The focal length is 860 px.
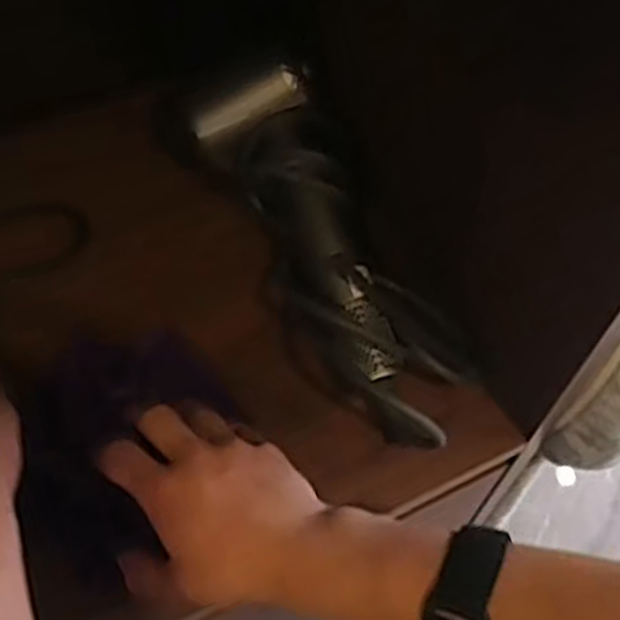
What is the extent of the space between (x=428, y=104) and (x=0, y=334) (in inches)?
11.61

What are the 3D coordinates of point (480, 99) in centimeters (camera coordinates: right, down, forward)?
(10.0, -12.3, 49.8)

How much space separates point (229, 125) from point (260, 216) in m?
0.069

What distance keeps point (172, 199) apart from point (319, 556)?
30.0 cm

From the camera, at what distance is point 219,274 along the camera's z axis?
22.79 inches

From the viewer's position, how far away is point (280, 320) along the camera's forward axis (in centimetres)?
56.2

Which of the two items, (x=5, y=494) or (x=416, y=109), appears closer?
(x=5, y=494)

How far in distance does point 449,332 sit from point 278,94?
0.188 metres

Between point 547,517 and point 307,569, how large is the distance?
3.649 ft

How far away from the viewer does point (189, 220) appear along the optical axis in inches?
23.56

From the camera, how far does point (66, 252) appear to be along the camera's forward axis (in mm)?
578

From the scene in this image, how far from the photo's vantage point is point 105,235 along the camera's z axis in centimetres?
58.9

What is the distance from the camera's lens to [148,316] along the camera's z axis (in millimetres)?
562

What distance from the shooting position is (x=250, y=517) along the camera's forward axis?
412mm

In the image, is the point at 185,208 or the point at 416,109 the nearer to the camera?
the point at 416,109

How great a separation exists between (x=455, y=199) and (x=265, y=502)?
0.224 m

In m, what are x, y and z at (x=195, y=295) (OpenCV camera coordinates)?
(-0.075, -0.010, 0.571)

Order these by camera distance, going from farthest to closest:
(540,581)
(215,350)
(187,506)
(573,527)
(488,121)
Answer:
1. (573,527)
2. (215,350)
3. (488,121)
4. (187,506)
5. (540,581)

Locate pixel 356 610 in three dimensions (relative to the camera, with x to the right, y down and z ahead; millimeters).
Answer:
(21, 131, 381)

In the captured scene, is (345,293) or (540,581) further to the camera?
(345,293)

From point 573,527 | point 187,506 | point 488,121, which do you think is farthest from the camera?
point 573,527

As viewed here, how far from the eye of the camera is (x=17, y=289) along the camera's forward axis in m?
0.556

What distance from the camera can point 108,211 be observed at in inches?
23.56
